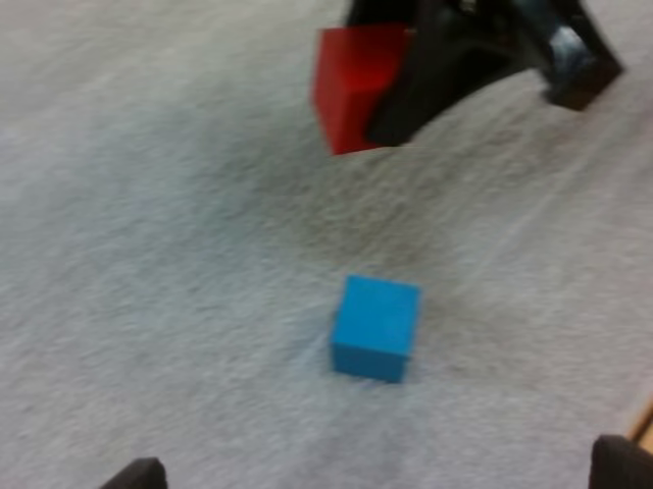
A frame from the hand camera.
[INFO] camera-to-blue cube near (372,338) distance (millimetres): 285
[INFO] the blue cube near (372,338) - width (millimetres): 36
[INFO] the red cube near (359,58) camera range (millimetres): 260
